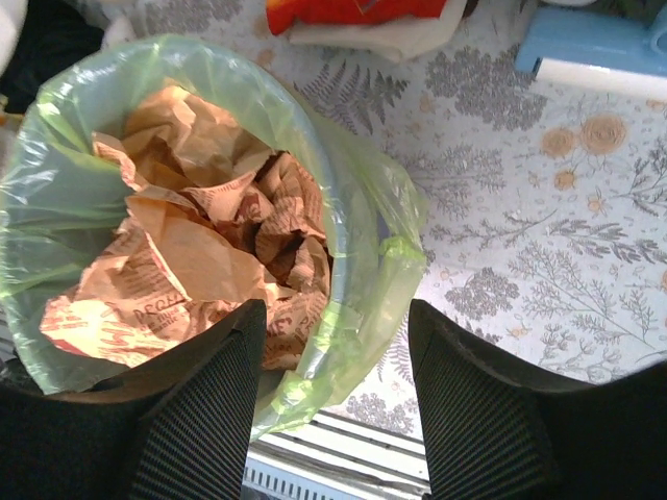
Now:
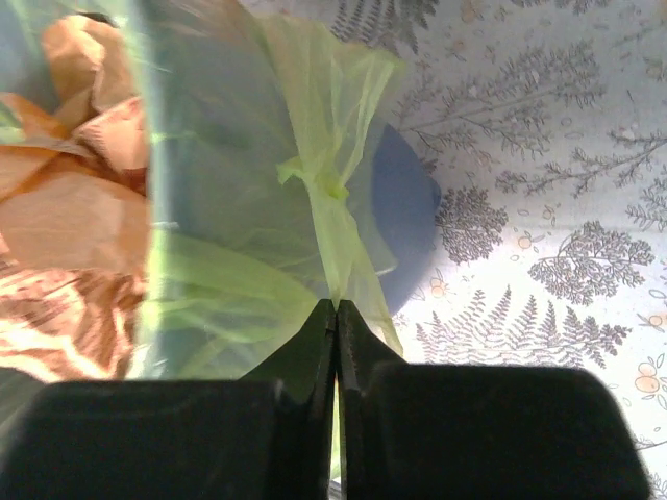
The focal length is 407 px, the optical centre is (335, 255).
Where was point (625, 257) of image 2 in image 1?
[504, 292]
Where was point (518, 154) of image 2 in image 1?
[447, 214]
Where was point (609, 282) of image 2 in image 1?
[492, 307]
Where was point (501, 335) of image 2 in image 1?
hidden
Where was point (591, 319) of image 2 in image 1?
[479, 329]
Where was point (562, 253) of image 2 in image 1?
[467, 285]
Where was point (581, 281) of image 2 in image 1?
[476, 305]
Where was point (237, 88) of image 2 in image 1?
[370, 220]
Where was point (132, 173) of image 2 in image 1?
[221, 222]
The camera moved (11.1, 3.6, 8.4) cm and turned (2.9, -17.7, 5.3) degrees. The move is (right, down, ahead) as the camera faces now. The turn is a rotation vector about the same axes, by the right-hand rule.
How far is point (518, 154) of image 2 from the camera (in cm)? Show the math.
Match in image 1: (447, 214)
Lens distortion: small
With the camera's turn undone = (447, 214) rotated by (-2.9, 17.7, -5.3) degrees = (595, 212)
Parallax in x = 595 - 518 = 77 px
Pixels from centre = 595 - 335 = 260 px
Depth = (focal length * move right - pixels from centre * move ahead) / parallax = (407 * 11.1 - 260 * 8.4) / 77 = (4517.7 - 2184) / 77 = 2333.7 / 77 = 30.3 cm
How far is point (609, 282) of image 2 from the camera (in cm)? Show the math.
Match in image 1: (492, 307)
Lens distortion: small
With the camera's turn undone = (492, 307) rotated by (-2.9, 17.7, -5.3) degrees = (671, 316)
Parallax in x = 671 - 609 = 62 px
Pixels from centre = 671 - 335 = 336 px
Depth = (focal length * move right - pixels from centre * move ahead) / parallax = (407 * 11.1 - 336 * 8.4) / 62 = (4517.7 - 2822.4) / 62 = 1695.3 / 62 = 27.3 cm
